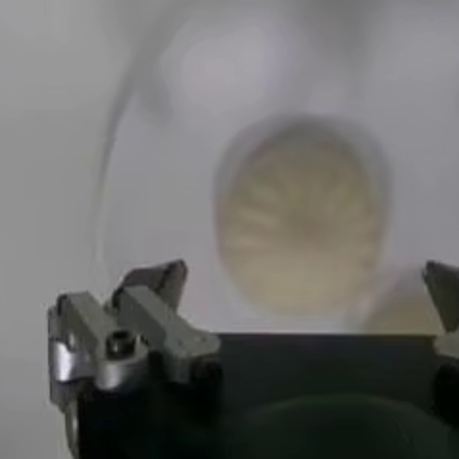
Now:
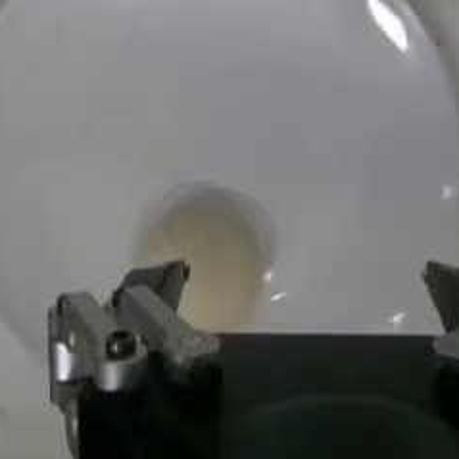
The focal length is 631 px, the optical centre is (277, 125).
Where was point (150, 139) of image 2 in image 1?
[333, 224]
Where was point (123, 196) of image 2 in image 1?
[316, 302]
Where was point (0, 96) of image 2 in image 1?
[146, 212]
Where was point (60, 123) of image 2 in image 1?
[221, 228]
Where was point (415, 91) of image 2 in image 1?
out of view
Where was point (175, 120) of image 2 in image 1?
[359, 193]
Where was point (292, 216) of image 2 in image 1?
out of view
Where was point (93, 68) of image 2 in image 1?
[246, 152]
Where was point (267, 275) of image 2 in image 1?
out of view
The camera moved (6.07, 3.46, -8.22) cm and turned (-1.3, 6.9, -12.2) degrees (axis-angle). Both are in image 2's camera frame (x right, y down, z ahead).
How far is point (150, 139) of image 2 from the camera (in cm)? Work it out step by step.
In image 1: (333, 224)
Lens distortion: small
Corrected for the turn = (333, 224) rotated by (1.3, -6.9, 12.2) degrees = (237, 211)
Parallax in x = 237 - 150 = 87 px
Pixels from centre = 237 - 277 = -40 px
Depth = (focal length * move right - pixels from centre * move ahead) / parallax = (631 * 6.07 - (-40) * (-8.22)) / 87 = (3830.17 - 328.8) / 87 = 3501.37 / 87 = 40.2 cm
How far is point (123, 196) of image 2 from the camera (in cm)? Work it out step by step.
In image 1: (316, 302)
Lens distortion: small
Corrected for the turn = (316, 302) rotated by (1.3, -6.9, 12.2) degrees = (204, 283)
Parallax in y = 283 - 196 = 87 px
Pixels from centre = 283 - 125 = 158 px
Depth = (focal length * move down - pixels from centre * move ahead) / parallax = (631 * 3.46 - 158 * (-8.22)) / 87 = (2183.26 - (-1298.76)) / 87 = 3482.02 / 87 = 40.0 cm
